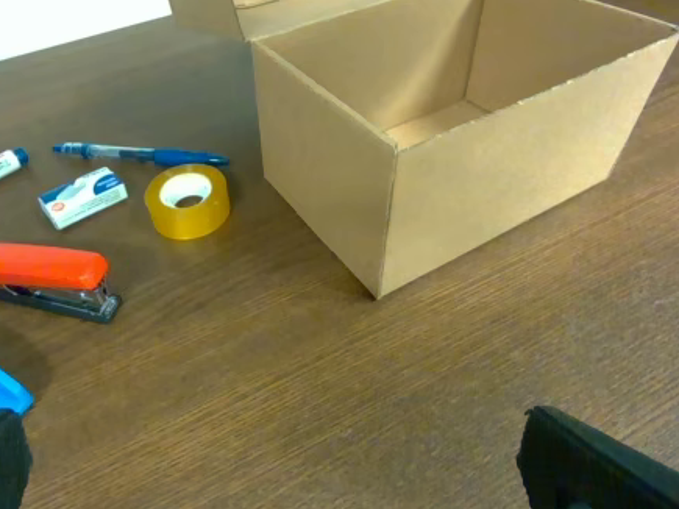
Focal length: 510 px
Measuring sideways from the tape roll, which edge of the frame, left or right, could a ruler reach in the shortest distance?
left
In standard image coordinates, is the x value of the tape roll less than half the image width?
yes
